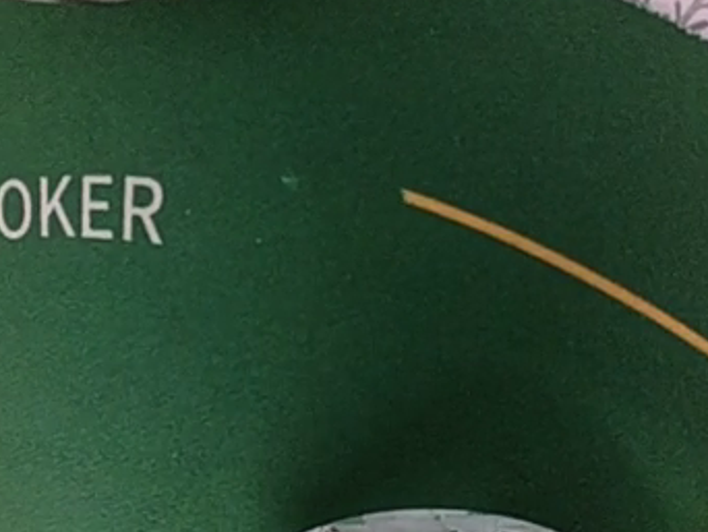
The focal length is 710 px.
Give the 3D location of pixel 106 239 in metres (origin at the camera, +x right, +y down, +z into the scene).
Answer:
(-0.041, -0.005, 0.112)

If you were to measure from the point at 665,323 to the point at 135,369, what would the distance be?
82 mm

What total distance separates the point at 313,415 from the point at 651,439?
0.161 ft

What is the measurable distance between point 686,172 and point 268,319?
0.063 m

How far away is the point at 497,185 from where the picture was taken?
9.5 centimetres

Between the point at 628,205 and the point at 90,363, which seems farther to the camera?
the point at 90,363

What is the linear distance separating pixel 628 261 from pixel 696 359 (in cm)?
1.7

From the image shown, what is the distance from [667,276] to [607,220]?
0.44 inches

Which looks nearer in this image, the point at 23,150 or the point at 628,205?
the point at 628,205

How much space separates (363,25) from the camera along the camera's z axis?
3.88 inches

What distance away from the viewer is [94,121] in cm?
11.2

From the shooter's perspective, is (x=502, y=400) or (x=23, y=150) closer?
(x=502, y=400)

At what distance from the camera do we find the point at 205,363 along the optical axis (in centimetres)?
10.8

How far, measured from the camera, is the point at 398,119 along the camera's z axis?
3.86 inches

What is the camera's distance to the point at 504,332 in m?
0.095

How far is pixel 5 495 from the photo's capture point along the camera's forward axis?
4.80 inches

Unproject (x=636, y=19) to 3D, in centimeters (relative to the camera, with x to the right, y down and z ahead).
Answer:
(3.8, -3.5, 8.8)

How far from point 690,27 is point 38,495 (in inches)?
5.31

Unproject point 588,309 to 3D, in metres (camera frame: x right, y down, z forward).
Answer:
(0.032, 0.006, 0.092)

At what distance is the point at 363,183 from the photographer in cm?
10.0

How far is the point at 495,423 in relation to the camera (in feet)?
0.315
